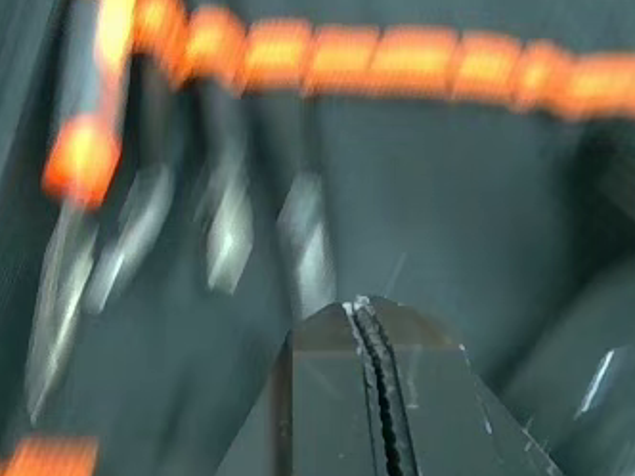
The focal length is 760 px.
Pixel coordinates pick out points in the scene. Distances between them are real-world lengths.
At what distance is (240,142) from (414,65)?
46mm

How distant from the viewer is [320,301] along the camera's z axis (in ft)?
0.400

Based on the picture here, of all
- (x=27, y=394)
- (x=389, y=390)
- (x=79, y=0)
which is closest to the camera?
(x=389, y=390)

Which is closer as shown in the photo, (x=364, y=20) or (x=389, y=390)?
(x=389, y=390)

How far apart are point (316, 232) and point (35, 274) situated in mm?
47

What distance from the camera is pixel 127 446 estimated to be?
0.316ft

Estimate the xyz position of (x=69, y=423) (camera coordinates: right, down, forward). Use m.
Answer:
(-0.033, 0.025, 0.099)

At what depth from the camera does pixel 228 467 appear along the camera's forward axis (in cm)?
6.6

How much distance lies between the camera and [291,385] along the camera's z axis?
0.236 feet

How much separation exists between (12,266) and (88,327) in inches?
0.56

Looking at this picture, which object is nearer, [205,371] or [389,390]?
[389,390]

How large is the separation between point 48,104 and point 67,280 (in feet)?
0.103

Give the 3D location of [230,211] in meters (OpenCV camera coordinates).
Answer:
(-0.015, -0.005, 0.129)

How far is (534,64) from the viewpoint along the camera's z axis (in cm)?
16.8

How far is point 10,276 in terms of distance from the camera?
0.107 m

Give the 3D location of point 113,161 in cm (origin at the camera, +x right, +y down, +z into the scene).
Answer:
(-3.4, -1.3, 12.5)

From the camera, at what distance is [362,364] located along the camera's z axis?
7.6 cm

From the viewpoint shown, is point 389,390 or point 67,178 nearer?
point 389,390

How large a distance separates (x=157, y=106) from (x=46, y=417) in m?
0.061

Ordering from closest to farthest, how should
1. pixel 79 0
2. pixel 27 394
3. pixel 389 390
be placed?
1. pixel 389 390
2. pixel 27 394
3. pixel 79 0

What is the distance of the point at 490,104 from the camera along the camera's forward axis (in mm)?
159

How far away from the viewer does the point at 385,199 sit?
0.453 ft
